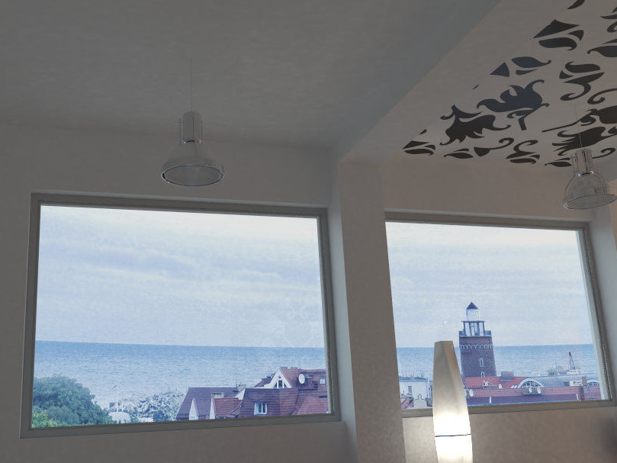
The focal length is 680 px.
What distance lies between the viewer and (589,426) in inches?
239

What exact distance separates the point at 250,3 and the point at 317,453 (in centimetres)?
330

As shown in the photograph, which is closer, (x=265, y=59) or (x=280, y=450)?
(x=265, y=59)

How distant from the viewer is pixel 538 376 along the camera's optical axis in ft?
20.3

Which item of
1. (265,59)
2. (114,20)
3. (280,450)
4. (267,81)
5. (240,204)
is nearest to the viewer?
(114,20)

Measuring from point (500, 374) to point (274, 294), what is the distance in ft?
7.21

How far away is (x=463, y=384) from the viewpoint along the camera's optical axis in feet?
19.4

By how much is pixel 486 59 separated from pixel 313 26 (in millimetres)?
1075

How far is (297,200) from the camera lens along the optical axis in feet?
18.7

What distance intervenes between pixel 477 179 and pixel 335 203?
1.54 metres

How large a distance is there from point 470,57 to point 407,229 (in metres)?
2.24

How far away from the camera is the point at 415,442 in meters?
5.47

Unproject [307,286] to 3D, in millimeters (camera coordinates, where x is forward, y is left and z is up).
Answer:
(5669, 7, -462)

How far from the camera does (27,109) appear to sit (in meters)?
4.88

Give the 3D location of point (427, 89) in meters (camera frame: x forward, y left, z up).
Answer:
(4.52, -0.79, 0.94)

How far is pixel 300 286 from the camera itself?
565cm

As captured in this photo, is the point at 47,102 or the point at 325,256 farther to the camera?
the point at 325,256

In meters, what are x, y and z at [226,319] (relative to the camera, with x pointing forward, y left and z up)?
(5.36, 0.65, -0.71)

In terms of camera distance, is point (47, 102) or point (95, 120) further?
point (95, 120)

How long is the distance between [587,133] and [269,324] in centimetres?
319

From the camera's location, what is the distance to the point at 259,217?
5699 mm

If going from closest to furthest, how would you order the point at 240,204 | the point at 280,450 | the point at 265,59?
the point at 265,59
the point at 280,450
the point at 240,204

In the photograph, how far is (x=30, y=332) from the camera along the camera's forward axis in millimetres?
4826
